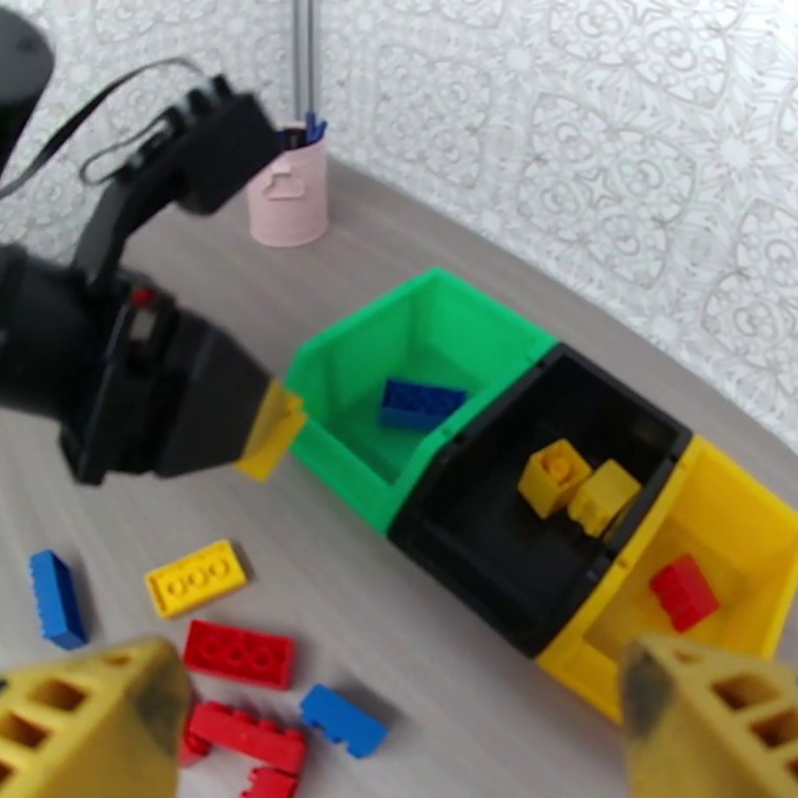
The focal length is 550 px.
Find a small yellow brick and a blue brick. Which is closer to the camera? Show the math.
Small yellow brick: pixel (189, 583), depth ≈ 32.2 cm
Blue brick: pixel (411, 406), depth ≈ 42.2 cm
Comparison: 32.2 < 42.2
Closer: small yellow brick
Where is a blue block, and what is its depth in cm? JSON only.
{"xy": [331, 713], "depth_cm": 26.0}
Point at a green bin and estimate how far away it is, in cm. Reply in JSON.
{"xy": [437, 331], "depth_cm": 46.4}
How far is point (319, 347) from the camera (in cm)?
37.3
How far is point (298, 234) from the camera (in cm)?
57.4
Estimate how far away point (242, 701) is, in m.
0.285
